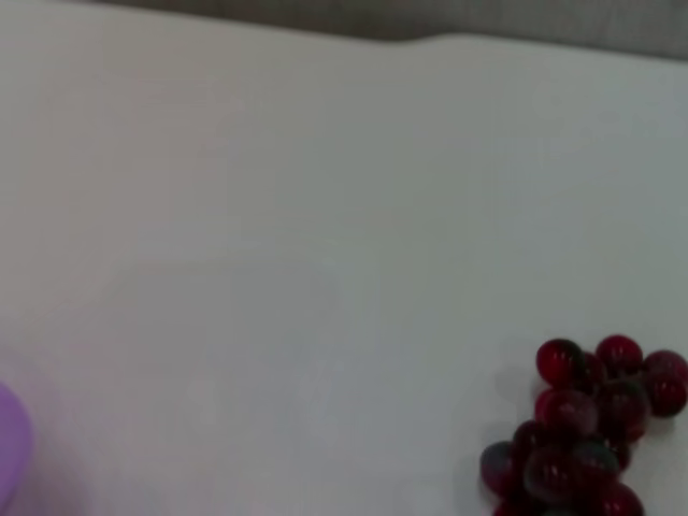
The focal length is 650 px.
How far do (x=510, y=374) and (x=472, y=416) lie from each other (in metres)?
0.027

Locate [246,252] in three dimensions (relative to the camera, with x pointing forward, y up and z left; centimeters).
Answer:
(32.6, 0.4, 5.2)

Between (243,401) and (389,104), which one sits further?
(389,104)

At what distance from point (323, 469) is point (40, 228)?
196 mm

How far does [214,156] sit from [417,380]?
0.182 metres

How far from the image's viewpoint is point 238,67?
43.8cm

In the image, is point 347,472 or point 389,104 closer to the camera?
point 347,472

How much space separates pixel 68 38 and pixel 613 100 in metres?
0.370

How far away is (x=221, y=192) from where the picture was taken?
0.355 metres

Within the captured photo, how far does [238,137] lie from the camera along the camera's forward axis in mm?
388

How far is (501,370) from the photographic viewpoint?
281 mm

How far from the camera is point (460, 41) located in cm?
46.2

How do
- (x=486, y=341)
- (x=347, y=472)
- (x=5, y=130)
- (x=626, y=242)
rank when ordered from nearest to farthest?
(x=347, y=472) → (x=486, y=341) → (x=626, y=242) → (x=5, y=130)

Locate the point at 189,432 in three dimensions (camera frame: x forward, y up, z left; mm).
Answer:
(260, -69, 64)

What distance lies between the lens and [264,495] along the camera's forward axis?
0.244 m

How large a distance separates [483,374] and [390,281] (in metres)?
0.064

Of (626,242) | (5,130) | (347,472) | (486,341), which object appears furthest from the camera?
(5,130)

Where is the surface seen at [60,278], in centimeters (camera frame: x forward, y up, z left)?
(31.3, -0.9, 13.8)

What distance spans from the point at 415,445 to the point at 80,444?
131 millimetres

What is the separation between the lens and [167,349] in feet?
0.940

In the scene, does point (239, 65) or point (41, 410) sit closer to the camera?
point (41, 410)

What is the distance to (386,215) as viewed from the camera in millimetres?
345

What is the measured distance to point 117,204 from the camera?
13.68 inches
